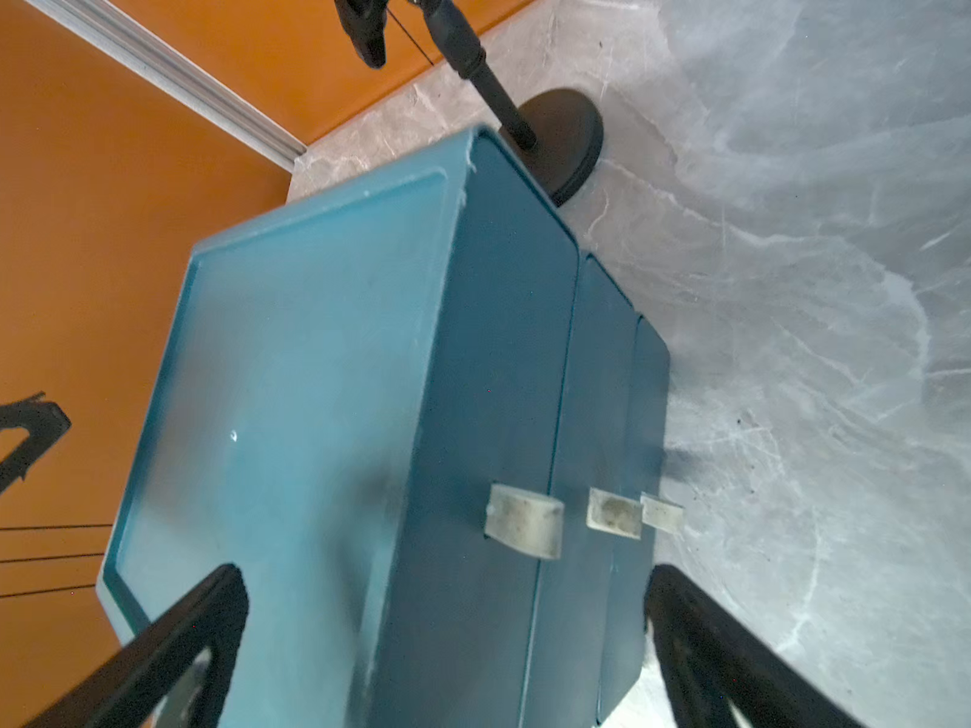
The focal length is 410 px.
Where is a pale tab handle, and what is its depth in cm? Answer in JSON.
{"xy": [525, 517], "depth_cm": 10.3}
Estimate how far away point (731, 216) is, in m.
0.270
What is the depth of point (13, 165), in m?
0.500
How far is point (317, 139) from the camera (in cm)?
75.8
